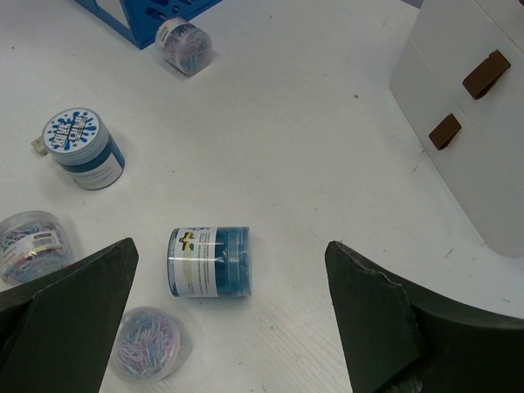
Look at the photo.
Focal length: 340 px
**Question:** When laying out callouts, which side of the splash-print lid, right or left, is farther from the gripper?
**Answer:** Left.

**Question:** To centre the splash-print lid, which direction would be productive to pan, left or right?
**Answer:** Left.

